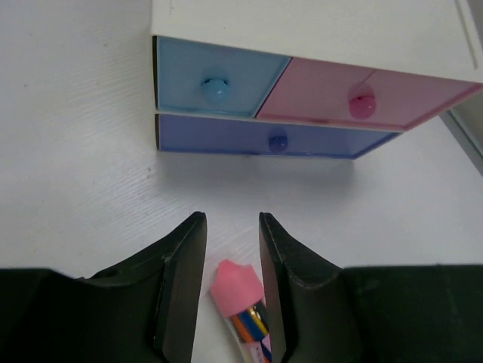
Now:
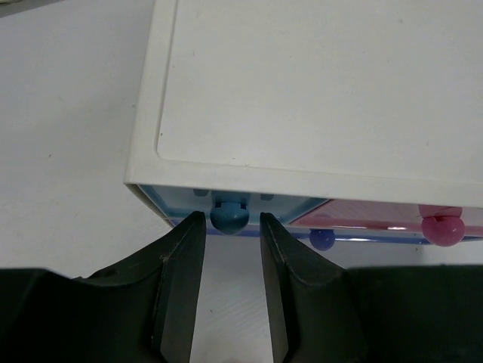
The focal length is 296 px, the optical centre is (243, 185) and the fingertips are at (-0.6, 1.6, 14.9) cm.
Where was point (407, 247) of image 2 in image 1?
[342, 163]
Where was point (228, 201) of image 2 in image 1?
[215, 78]
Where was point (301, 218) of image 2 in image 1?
[264, 105]
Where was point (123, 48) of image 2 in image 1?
out of view
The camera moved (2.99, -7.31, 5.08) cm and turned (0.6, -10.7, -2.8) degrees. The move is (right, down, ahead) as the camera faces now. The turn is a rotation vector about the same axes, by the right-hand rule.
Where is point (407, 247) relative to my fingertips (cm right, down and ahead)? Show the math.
Match in image 1: (342, 163)
Lens distortion: small
With the camera's turn undone = (342, 163) rotated by (-0.6, 10.7, 2.8) degrees = (409, 171)
Parallax in y = 171 - 247 = -76 px
Pixels from centre = 171 - 185 = -14 px
Depth = (focal length * move down - pixels from centre * move ahead) / parallax = (296 * (-7.31) - (-14) * 5.08) / (-76) = (-2163.76 - (-71.12)) / (-76) = -2092.64 / (-76) = 27.5 cm
Right of the camera = (x - centre x) * depth / focal length = (407 - 243) * 27.5 / 296 = 15.2 cm
Down from the camera = (y - centre y) * depth / focal length = (247 - 185) * 27.5 / 296 = 5.8 cm
Offset = (right, down, depth) - fingertips = (15.2, 5.8, 27.5) - (-0.6, 1.6, 14.9) = (15.8, 4.2, 12.6) cm
Between the fingers? no
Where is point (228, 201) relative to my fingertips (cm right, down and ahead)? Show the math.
Match in image 1: (215, 78)
Lens distortion: small
With the camera's turn undone = (215, 78) rotated by (-0.6, 10.7, 2.8) degrees = (276, 81)
Parallax in y = 81 - 201 = -120 px
Pixels from centre = 81 - 185 = -104 px
Depth = (focal length * move down - pixels from centre * move ahead) / parallax = (296 * (-7.31) - (-104) * 5.08) / (-120) = (-2163.76 - (-528.32)) / (-120) = -1635.44 / (-120) = 13.6 cm
Right of the camera = (x - centre x) * depth / focal length = (228 - 243) * 13.6 / 296 = -0.7 cm
Down from the camera = (y - centre y) * depth / focal length = (201 - 185) * 13.6 / 296 = 0.7 cm
Offset = (right, down, depth) - fingertips = (-0.7, 0.7, 13.6) - (-0.6, 1.6, 14.9) = (-0.1, -0.9, -1.3) cm
Between the fingers? maybe
